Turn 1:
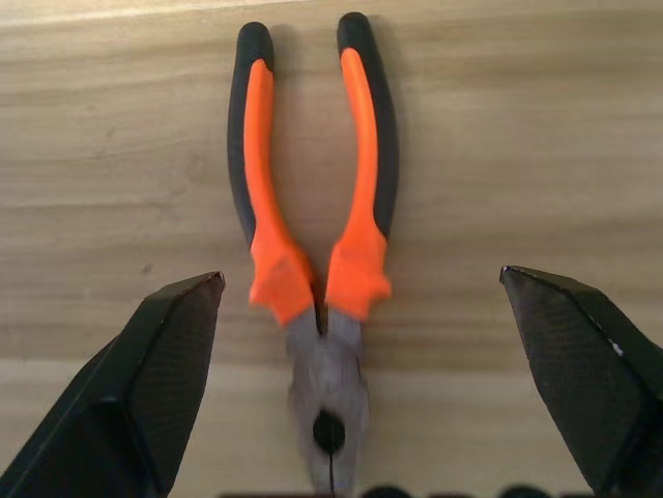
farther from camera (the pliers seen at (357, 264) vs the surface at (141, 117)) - the surface at (141, 117)
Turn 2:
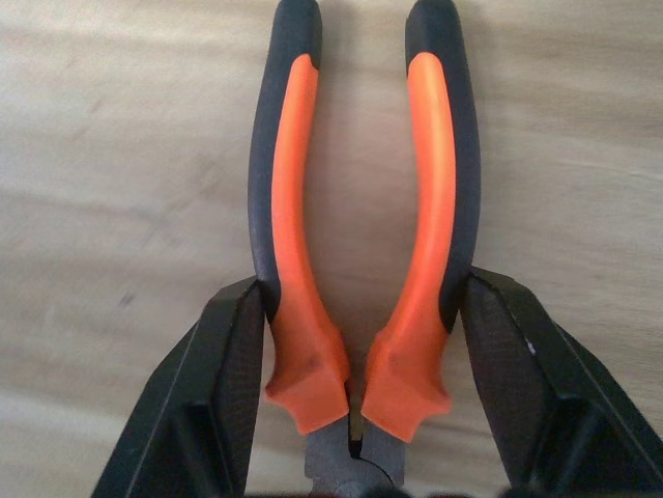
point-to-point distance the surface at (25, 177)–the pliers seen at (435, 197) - 4.5 inches
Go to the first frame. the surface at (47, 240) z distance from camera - 5.9 inches
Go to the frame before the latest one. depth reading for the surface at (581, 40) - 5.5 inches
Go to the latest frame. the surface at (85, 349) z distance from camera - 4.6 inches
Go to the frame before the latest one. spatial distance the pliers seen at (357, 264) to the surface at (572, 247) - 2.8 inches
